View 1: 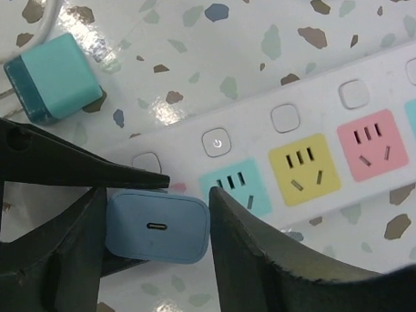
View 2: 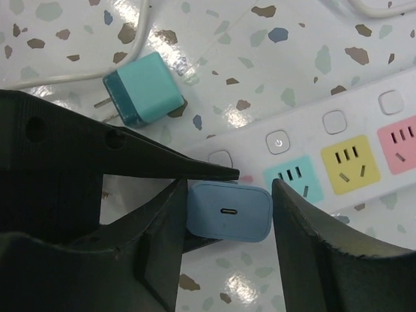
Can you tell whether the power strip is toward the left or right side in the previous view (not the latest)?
right
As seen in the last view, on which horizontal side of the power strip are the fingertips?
left
